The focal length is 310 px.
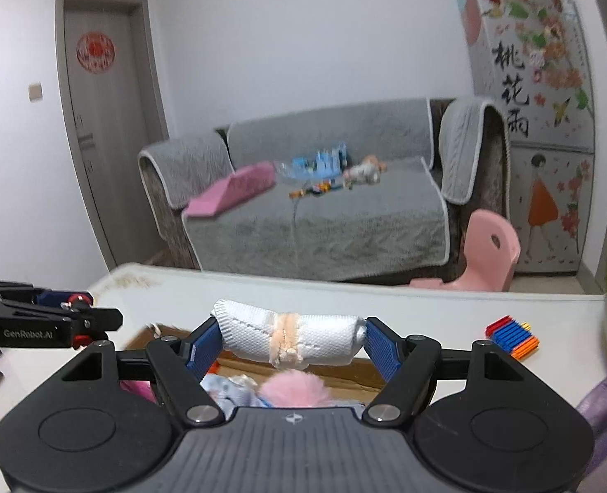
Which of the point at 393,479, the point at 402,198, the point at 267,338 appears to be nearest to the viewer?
the point at 393,479

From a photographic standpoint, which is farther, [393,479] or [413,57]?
[413,57]

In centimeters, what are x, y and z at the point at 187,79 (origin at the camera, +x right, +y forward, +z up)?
(-77.7, 177.3, 114.5)

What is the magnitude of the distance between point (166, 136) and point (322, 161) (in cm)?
122.6

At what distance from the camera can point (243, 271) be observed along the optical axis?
1.346 metres

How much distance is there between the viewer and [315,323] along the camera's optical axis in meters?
0.125

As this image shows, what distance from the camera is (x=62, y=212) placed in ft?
4.135

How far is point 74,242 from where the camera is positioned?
1.345 meters

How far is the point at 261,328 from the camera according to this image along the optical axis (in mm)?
124

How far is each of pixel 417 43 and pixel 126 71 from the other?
1.860m

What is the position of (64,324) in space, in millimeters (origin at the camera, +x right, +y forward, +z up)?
(-155, 150, -50)

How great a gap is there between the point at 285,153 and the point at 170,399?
5.500 ft

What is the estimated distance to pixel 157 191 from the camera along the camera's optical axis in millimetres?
1399

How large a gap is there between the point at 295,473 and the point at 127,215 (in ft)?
6.820

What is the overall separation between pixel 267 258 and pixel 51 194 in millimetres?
1208

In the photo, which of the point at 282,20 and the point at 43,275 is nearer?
the point at 43,275

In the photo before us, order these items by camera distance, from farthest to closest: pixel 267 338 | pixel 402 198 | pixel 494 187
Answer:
pixel 402 198, pixel 494 187, pixel 267 338

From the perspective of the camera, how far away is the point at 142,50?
64.35 inches

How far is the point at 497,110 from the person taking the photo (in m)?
0.727

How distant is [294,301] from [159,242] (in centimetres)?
188.3

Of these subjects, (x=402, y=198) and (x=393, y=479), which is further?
(x=402, y=198)

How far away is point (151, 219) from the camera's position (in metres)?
1.966

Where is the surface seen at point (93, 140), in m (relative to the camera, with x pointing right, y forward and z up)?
(-1.267, 1.471, 0.659)
